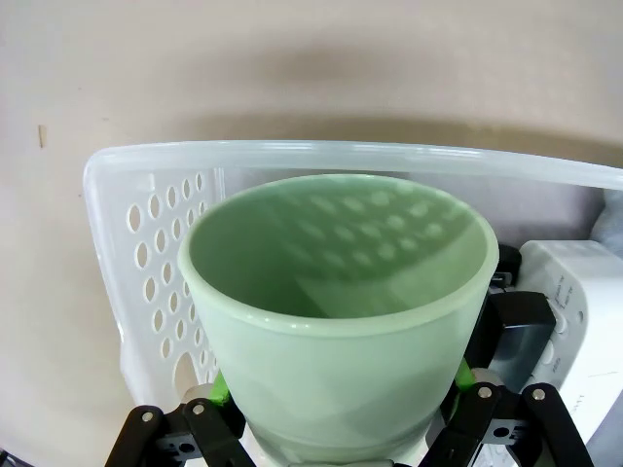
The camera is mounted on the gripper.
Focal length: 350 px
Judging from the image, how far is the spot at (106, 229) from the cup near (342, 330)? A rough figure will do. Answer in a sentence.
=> The straight-line distance between the spot at (106, 229) and the cup near (342, 330) is 7 centimeters.
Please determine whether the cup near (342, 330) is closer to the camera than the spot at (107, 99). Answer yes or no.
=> yes
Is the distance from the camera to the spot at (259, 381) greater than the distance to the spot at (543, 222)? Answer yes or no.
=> no
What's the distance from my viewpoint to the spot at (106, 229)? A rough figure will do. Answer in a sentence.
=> Measured from the camera, the spot at (106, 229) is 9 centimeters away.
